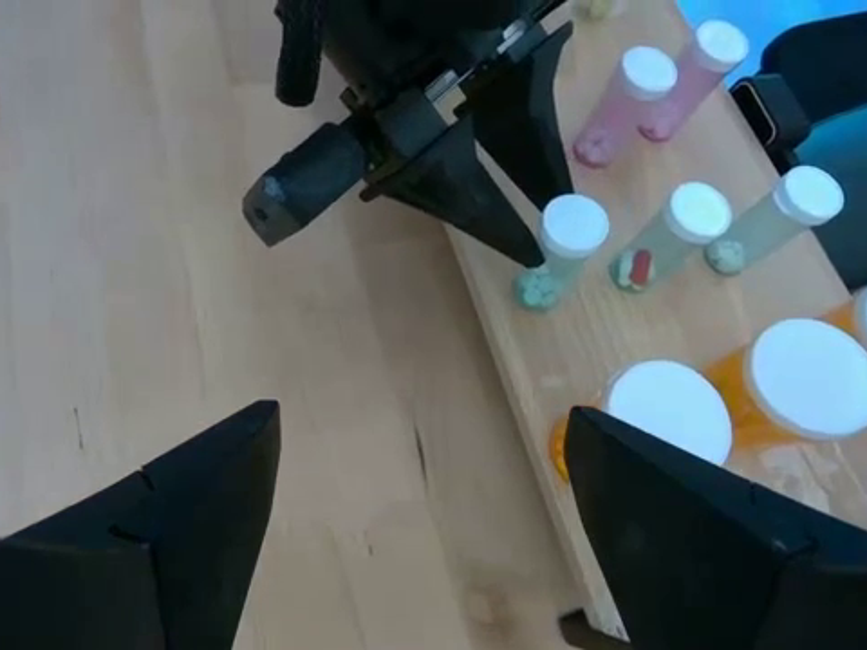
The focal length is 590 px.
Q: What's the distance from the claw tips to the white cap at (x=813, y=381), in mm?
A: 183mm
Q: What's the hand-relative offset to the pink bottle at (x=642, y=82), in mm?
A: right by 113mm, up by 72mm, forward by 193mm
